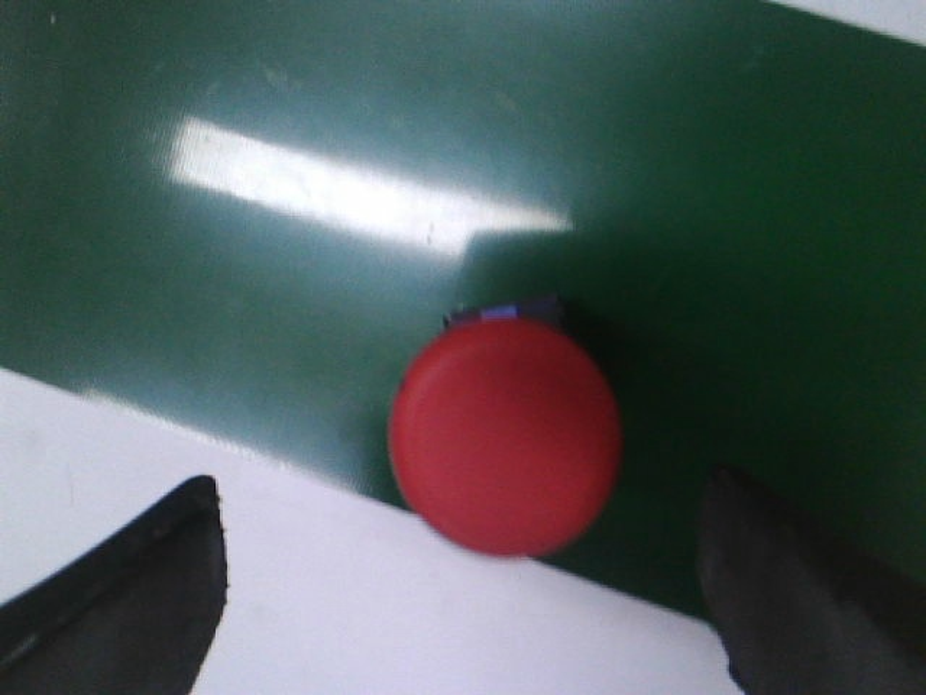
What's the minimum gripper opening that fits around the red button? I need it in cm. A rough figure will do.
4
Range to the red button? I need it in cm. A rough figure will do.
12
